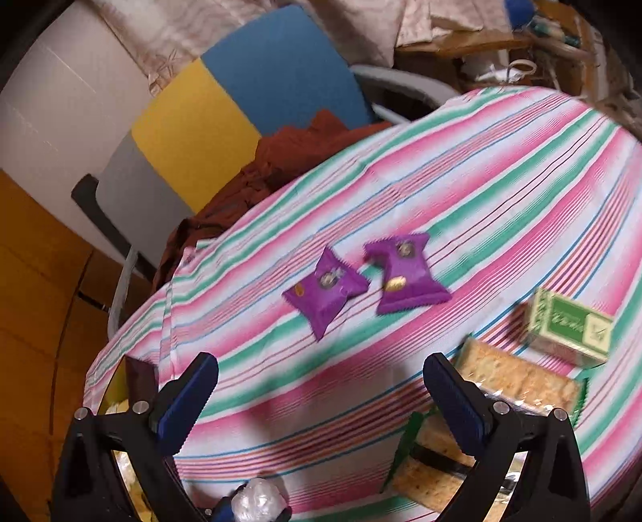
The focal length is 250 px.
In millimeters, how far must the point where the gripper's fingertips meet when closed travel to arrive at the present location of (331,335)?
81

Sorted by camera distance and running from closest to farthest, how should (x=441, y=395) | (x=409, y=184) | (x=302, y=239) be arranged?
(x=441, y=395) < (x=409, y=184) < (x=302, y=239)

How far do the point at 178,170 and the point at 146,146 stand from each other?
0.174 metres

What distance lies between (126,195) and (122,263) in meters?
0.767

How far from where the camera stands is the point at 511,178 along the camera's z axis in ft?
0.597

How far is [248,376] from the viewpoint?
0.748ft

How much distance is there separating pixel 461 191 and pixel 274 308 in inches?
8.96

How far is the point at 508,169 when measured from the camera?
0.614 ft

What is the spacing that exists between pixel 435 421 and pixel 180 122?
95.5 centimetres

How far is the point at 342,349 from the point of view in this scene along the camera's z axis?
197 mm

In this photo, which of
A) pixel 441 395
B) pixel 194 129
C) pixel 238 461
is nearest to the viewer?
pixel 441 395

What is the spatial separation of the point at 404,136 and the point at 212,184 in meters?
0.723

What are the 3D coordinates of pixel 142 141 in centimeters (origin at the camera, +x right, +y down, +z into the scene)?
(-64.8, -50.6, 61.8)

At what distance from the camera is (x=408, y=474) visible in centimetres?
11.0

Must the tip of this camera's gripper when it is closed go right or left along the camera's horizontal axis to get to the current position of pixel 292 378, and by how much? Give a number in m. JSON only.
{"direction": "left", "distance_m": 0.025}

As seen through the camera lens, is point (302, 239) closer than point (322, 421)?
No

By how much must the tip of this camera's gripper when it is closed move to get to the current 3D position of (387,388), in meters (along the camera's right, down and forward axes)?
(0.048, 0.043, 0.036)

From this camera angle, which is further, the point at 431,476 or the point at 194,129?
the point at 194,129

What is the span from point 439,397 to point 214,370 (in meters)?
0.100

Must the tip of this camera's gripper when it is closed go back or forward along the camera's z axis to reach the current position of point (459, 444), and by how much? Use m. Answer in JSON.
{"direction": "back", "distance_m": 0.064}

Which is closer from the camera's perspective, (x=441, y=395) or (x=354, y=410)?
(x=441, y=395)

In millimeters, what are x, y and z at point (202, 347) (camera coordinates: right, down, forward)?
(-149, 85, 280)

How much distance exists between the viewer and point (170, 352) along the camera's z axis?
292mm

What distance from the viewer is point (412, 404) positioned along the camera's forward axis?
15.0 centimetres

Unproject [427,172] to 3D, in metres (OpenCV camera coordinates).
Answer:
(0.118, -0.119, 0.236)

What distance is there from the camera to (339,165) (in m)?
0.304

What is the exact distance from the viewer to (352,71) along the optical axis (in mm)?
587
